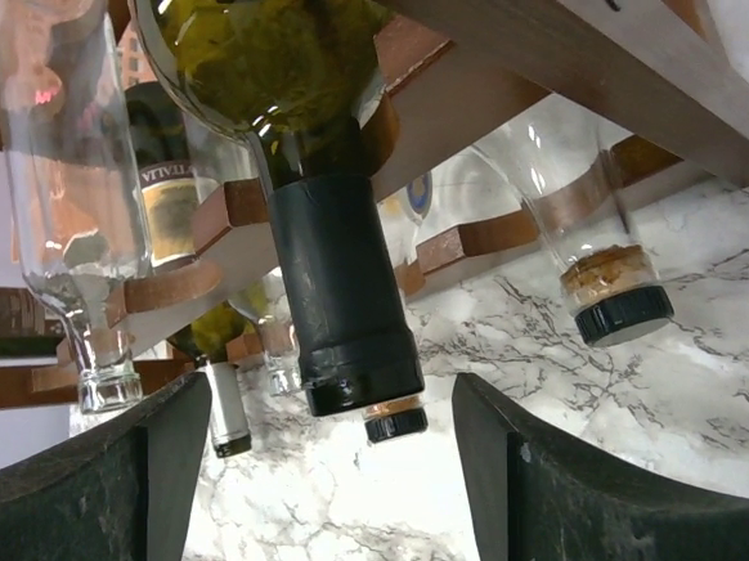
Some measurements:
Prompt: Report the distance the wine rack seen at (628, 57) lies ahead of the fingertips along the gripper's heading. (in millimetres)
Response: 26 mm

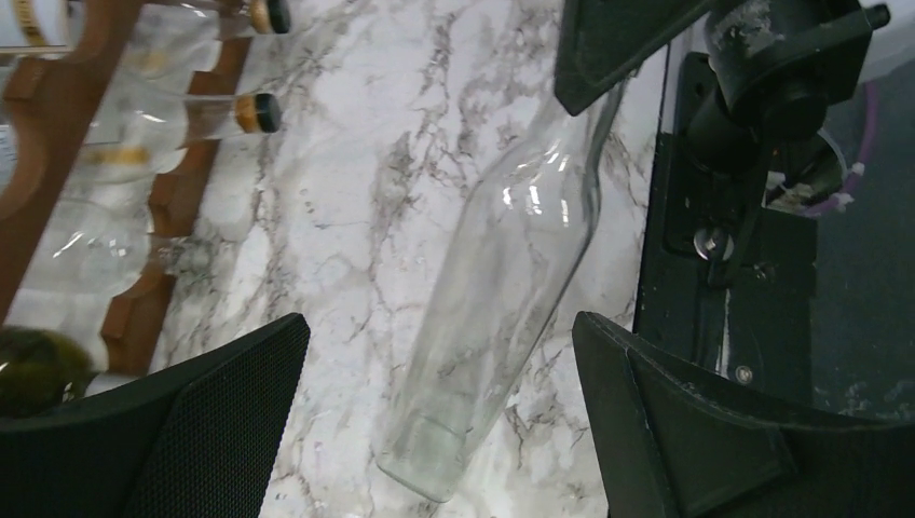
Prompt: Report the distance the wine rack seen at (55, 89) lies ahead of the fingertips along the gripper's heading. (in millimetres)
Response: 144 mm

